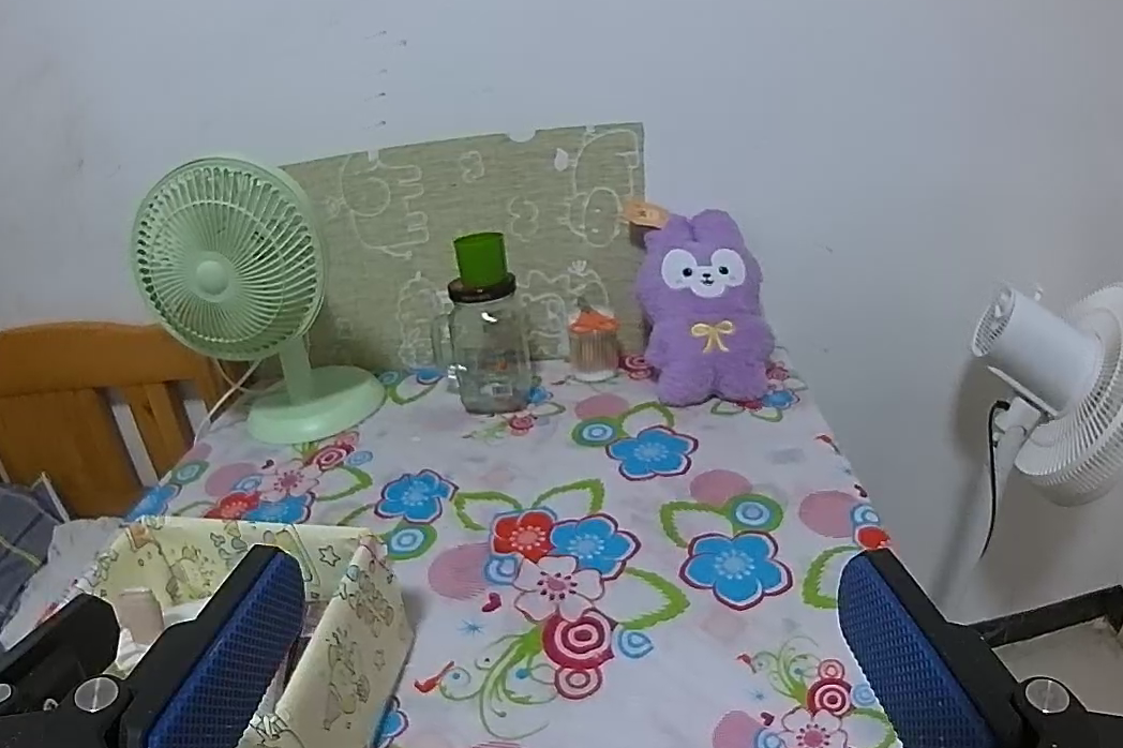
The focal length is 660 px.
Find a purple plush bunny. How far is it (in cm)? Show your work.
Position in the image: (704, 307)
Endpoints: (644, 318), (761, 301)
Span in the image = √((761 - 644)² + (318 - 301)²) = 118 px
Physical span ≈ 13.0 cm
Depth = focal length × physical span / span in the image = 660 × 13.0 / 118 = 72.7 cm
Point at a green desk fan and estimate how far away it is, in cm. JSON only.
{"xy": [243, 298], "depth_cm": 58.5}
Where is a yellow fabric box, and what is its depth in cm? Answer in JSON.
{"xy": [327, 692], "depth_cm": 28.7}
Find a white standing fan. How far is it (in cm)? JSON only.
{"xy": [1079, 383], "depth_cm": 60.9}
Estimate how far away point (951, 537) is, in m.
0.94
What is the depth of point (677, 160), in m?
0.74
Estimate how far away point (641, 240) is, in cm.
78.2
